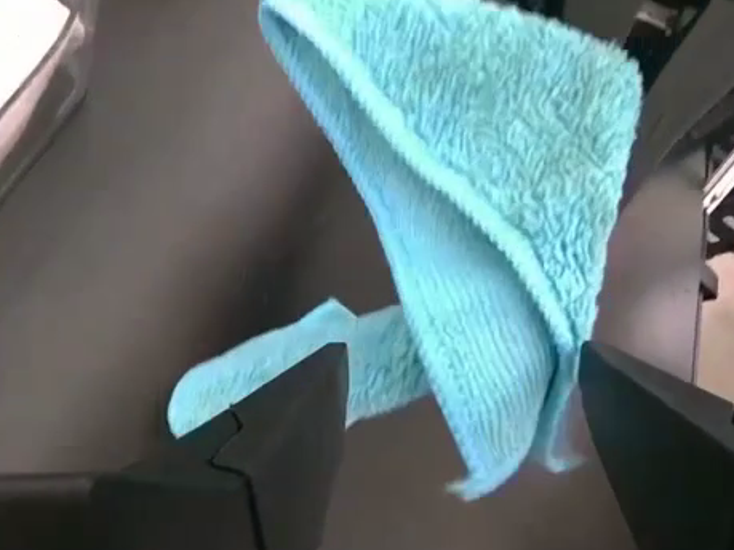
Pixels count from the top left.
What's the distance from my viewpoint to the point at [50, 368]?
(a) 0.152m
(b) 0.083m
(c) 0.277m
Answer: c
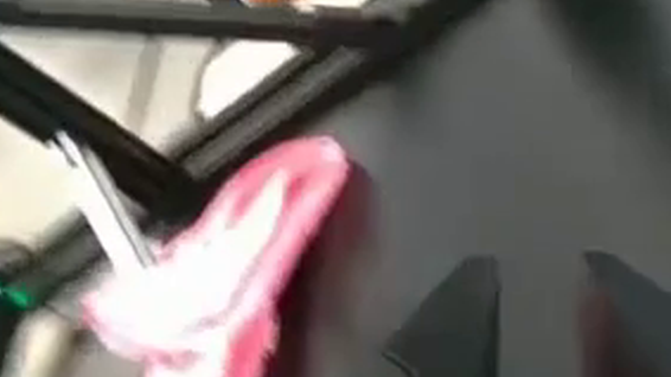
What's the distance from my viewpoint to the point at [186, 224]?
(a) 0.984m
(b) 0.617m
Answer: b
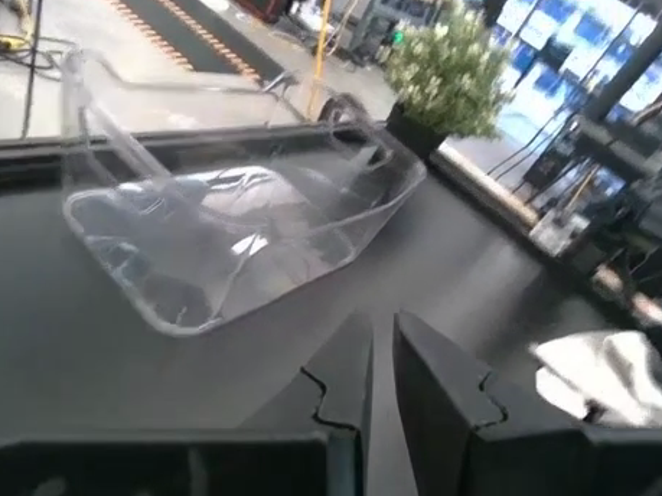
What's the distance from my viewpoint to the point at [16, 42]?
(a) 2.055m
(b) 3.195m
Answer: a
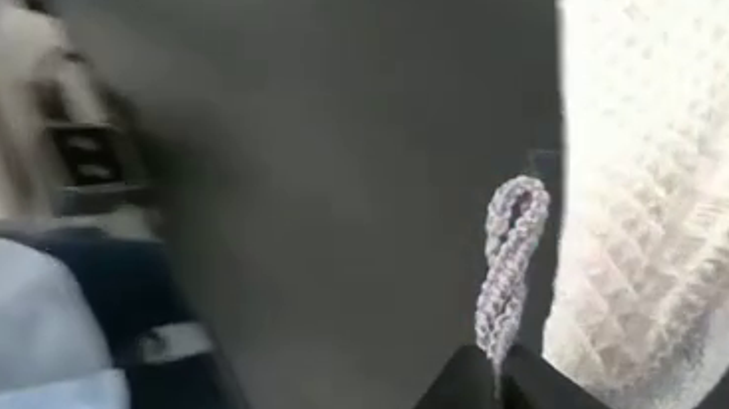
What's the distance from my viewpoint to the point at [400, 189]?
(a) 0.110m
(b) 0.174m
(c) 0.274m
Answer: c
